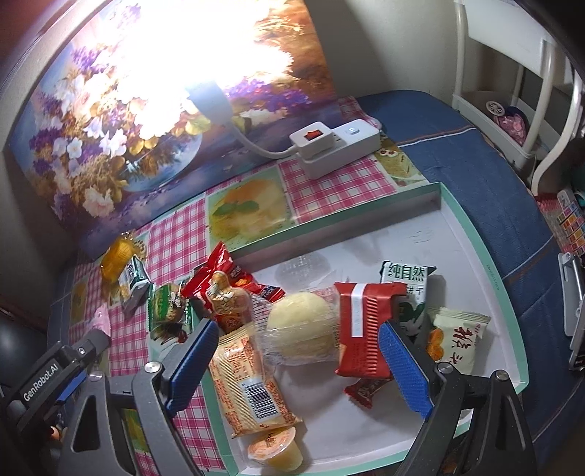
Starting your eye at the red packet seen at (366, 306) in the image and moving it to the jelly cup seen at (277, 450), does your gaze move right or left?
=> left
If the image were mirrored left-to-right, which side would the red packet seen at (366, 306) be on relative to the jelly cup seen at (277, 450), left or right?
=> left
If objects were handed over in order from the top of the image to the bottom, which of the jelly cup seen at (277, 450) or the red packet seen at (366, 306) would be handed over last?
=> the jelly cup
